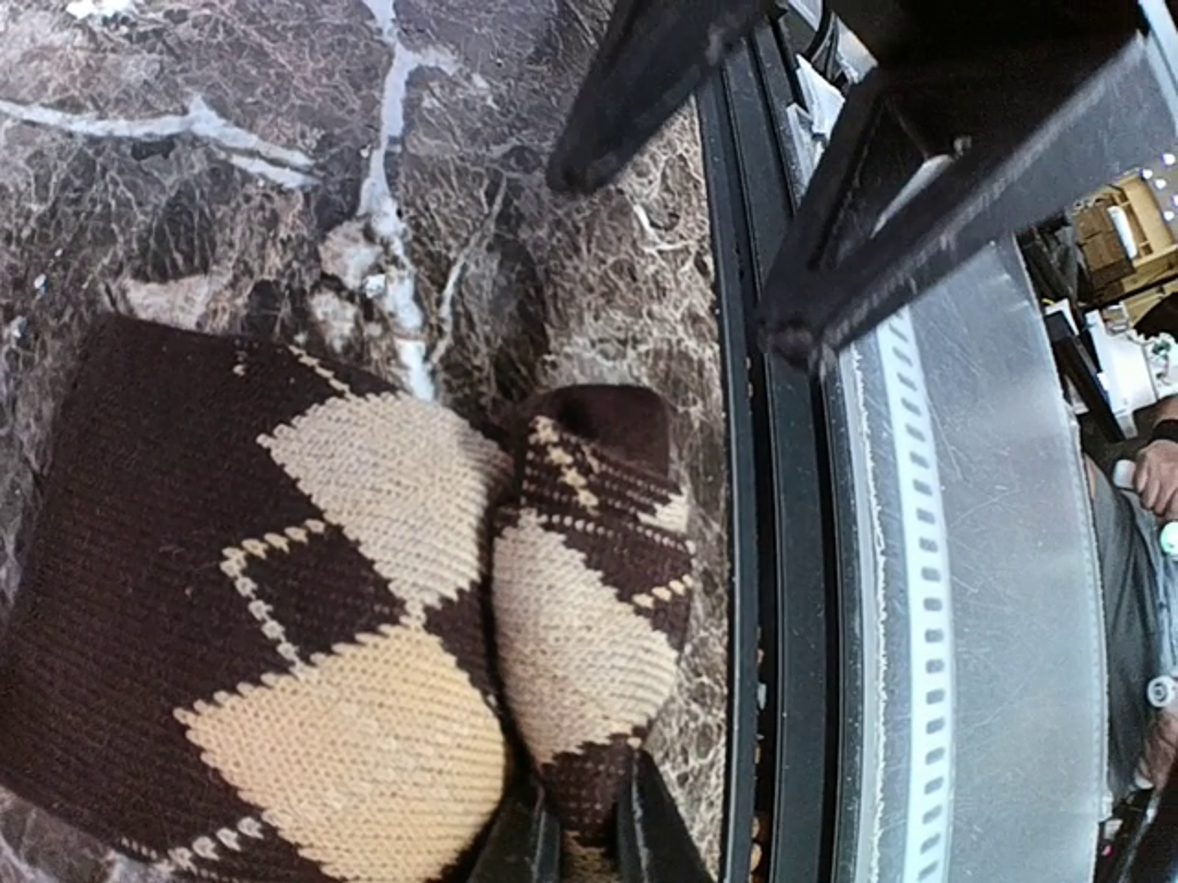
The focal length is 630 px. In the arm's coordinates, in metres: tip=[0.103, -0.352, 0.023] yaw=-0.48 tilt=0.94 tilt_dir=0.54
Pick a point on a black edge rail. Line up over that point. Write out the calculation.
Black edge rail: pixel (783, 543)
Spot straight below the gripper: (536, 761)
Error right in the picture ≈ 0.075 m
Error up in the picture ≈ 0.046 m
Picture right, in the arm's axes = (cos(yaw), sin(yaw)) = (cos(-0.48), sin(-0.48)) = (0.887, -0.462)
Picture up, in the arm's axes = (-sin(yaw), cos(yaw)) = (0.462, 0.887)
Move = error right × picture right + error up × picture up = 0.075 × (0.887, -0.462) + 0.046 × (0.462, 0.887) = (0.088, 0.006) m
Target = tip + move = (0.103, -0.352) + (0.088, 0.006) = (0.191, -0.346) m
Distance to move = √(0.088² + 0.006²) = 0.088 m
Lined up before the move (within 0.02 m)? 0.088 ≥ 0.02, so no
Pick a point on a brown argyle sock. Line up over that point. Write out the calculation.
Brown argyle sock: pixel (591, 587)
Spot straight below the gripper: (536, 761)
Error right in the picture ≈ -0.008 m (measured parallel to the ground, though from here the point appears right of the landing spot)
Error up in the picture ≈ 0.028 m
Picture right, in the arm's axes = (cos(yaw), sin(yaw)) = (cos(-0.48), sin(-0.48)) = (0.887, -0.462)
Picture up, in the arm's axes = (-sin(yaw), cos(yaw)) = (0.462, 0.887)
Move = error right × picture right + error up × picture up = -0.008 × (0.887, -0.462) + 0.028 × (0.462, 0.887) = (0.006, 0.029) m
Target = tip + move = (0.103, -0.352) + (0.006, 0.029) = (0.109, -0.323) m
Distance to move = √(0.006² + 0.029²) = 0.030 m
Lined up before the move (within 0.02 m)? 0.030 ≥ 0.02, so no
